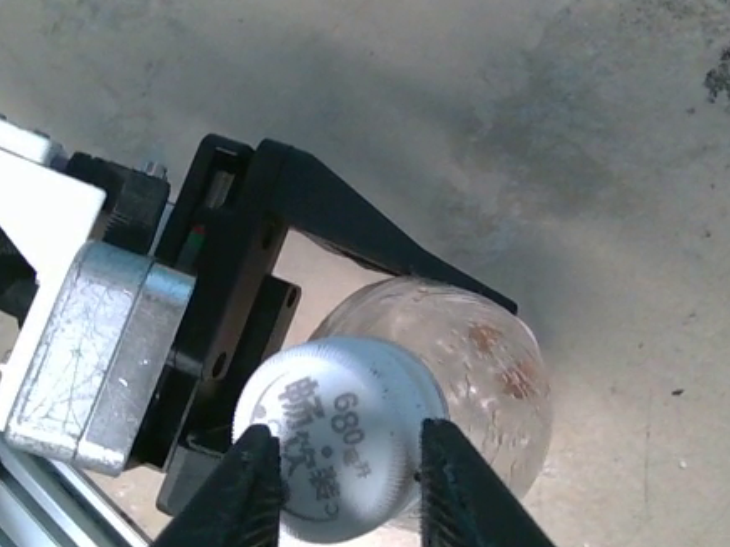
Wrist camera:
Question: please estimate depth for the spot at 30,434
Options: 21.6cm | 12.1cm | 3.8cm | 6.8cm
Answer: 12.1cm

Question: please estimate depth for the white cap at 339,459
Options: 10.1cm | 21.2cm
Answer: 10.1cm

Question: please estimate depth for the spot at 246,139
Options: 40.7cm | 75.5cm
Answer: 40.7cm

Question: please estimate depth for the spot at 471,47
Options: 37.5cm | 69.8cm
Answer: 37.5cm

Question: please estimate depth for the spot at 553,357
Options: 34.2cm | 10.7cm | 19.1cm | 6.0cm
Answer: 34.2cm

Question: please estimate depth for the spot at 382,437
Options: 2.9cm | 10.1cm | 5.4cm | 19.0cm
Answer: 10.1cm

